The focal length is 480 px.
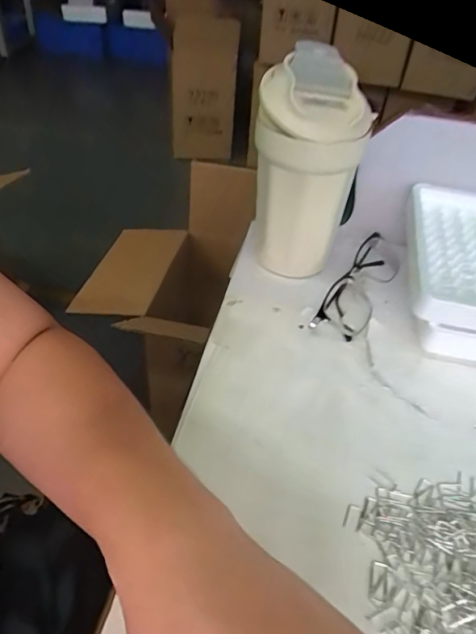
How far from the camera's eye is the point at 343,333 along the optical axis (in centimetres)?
38.5

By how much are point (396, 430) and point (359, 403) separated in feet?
0.103

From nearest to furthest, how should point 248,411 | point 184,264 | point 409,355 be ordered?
point 248,411 < point 409,355 < point 184,264

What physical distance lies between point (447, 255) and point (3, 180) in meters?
0.949

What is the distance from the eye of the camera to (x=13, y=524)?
40.5cm

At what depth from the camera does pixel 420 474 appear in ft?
0.991

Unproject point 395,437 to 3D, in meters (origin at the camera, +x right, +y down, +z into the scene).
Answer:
(0.106, 0.081, 0.322)

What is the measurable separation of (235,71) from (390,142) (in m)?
1.605

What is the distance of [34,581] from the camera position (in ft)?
1.195

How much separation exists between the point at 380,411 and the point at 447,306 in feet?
0.294

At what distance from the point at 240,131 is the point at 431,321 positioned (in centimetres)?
169.9

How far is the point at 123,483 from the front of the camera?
20.6 cm

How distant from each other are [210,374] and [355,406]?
0.107 metres

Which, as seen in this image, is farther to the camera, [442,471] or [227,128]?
[227,128]

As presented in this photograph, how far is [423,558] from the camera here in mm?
265

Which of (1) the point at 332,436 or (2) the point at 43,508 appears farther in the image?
(2) the point at 43,508

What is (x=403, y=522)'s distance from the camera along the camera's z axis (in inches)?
10.95

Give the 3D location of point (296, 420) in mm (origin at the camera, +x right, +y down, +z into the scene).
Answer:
(40, 71, 328)

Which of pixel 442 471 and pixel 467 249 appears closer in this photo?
pixel 442 471

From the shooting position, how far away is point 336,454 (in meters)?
0.311

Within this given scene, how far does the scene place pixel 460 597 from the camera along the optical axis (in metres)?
0.247

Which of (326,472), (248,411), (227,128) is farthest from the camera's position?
(227,128)

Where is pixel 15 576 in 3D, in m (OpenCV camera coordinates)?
(-0.170, 0.198, 0.364)
